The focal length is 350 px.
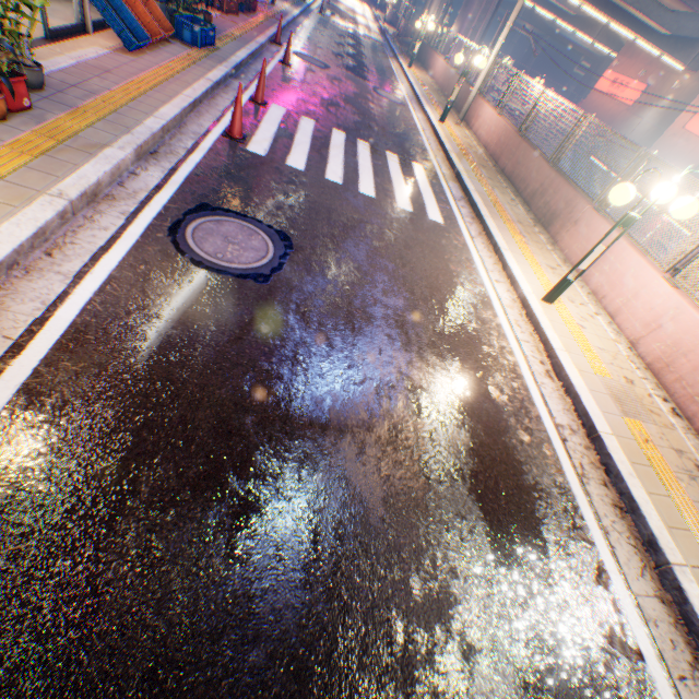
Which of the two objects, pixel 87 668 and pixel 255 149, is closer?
pixel 87 668

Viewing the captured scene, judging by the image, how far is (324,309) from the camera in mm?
4191

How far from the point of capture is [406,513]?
2891 mm

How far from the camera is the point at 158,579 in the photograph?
2.07m

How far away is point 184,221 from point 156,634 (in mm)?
4092

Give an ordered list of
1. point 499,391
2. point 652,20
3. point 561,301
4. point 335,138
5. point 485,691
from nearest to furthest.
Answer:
point 485,691, point 499,391, point 561,301, point 335,138, point 652,20

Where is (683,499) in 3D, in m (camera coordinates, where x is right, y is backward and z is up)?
(3.75, -3.92, -1.69)

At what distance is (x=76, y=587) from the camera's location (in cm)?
193

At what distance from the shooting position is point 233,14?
1234 centimetres

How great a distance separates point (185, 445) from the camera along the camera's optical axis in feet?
8.60

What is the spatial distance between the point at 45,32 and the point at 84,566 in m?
8.57

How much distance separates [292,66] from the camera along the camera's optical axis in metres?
11.5

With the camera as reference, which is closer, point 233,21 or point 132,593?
point 132,593

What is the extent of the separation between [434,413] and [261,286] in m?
2.41

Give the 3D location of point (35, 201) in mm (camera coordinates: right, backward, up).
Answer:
(-3036, -3379, 1431)

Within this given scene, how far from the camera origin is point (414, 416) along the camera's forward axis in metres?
3.60

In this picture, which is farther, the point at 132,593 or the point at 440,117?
the point at 440,117

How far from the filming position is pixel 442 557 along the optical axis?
109 inches

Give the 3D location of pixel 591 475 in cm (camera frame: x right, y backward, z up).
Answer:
(273, -395, -142)

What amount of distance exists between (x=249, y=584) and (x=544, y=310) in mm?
5729

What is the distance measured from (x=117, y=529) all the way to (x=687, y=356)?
7.23 meters

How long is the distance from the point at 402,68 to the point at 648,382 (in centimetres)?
2224

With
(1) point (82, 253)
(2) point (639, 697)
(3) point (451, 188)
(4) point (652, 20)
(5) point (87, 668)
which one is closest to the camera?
(5) point (87, 668)
